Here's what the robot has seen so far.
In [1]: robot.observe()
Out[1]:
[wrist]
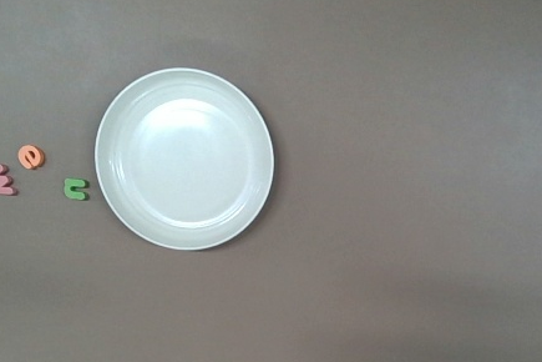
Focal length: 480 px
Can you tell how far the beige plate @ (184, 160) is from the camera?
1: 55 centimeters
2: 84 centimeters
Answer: 1
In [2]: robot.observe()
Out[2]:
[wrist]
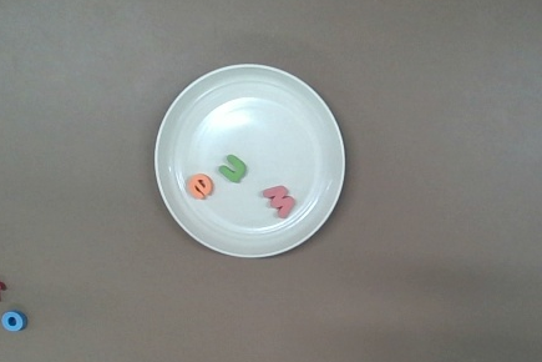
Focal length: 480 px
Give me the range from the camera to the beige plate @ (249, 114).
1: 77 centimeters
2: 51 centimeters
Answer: 2
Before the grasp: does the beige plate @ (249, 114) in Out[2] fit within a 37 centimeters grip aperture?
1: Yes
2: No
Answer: 1
